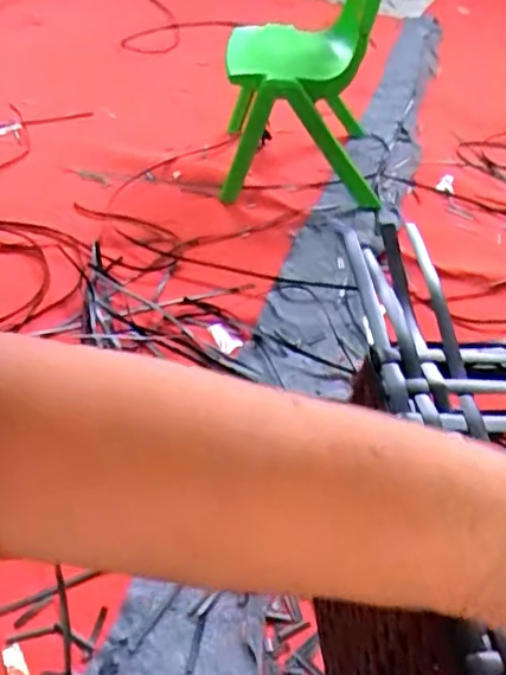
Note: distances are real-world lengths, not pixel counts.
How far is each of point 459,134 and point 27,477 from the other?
1669 millimetres

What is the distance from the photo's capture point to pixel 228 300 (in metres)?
1.239

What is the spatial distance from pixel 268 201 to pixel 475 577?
1291 millimetres

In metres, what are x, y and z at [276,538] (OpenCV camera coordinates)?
(0.008, 0.064, 0.211)

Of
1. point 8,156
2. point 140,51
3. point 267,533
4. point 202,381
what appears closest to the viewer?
point 267,533

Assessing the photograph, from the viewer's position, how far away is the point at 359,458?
200mm

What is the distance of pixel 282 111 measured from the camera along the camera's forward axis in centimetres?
153.8

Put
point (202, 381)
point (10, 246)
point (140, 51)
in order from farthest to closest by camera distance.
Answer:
point (140, 51), point (10, 246), point (202, 381)

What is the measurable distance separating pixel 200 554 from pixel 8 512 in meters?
0.068

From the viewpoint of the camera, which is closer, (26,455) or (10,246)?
(26,455)

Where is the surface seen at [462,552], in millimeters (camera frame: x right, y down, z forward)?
(60, 61, 187)

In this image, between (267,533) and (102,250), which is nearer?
(267,533)

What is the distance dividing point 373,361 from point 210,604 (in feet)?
1.881

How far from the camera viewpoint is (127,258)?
1.268 m

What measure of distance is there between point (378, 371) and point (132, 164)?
4.430ft

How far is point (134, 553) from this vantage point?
24.4cm

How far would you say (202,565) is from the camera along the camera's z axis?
23.5 cm

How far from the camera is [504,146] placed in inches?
65.96

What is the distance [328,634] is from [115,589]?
0.501m

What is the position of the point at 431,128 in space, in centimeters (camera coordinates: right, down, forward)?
(45.5, -53.2, 166.8)

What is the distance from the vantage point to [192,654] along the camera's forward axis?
0.788m

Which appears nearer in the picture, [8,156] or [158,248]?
[158,248]

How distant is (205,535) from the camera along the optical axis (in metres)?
0.227
